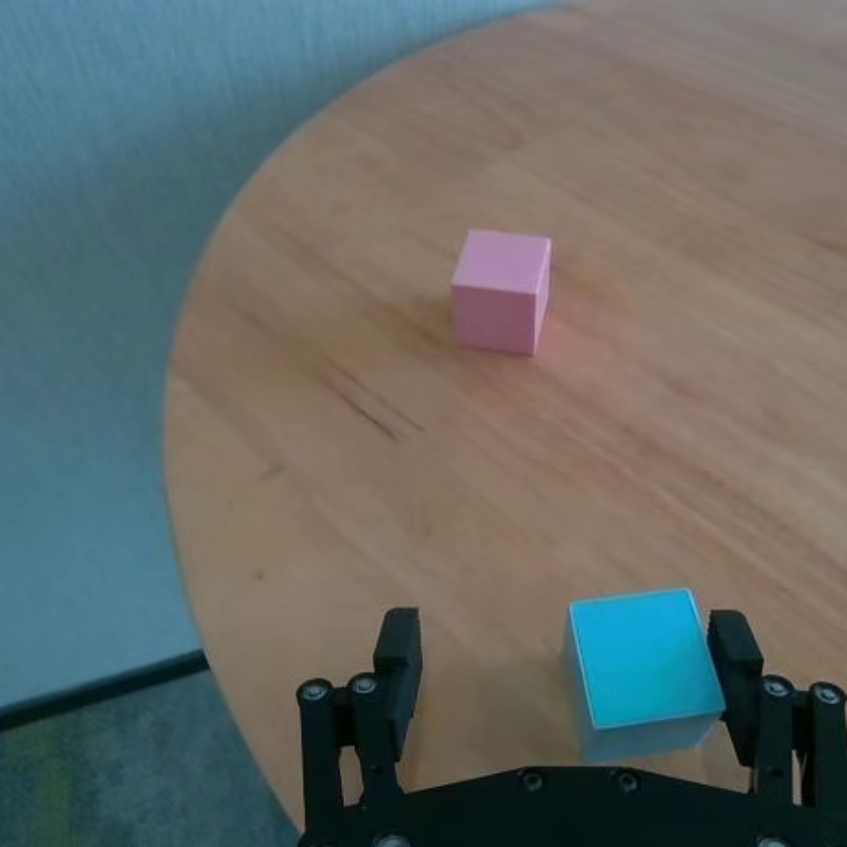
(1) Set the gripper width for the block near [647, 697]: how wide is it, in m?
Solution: Around 0.031 m across.
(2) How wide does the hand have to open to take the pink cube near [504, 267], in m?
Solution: 0.032 m wide.
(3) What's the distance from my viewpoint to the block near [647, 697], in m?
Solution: Around 0.155 m.
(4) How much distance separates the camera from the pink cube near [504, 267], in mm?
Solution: 248 mm.
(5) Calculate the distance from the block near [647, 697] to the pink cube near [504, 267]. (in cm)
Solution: Around 15.2 cm.
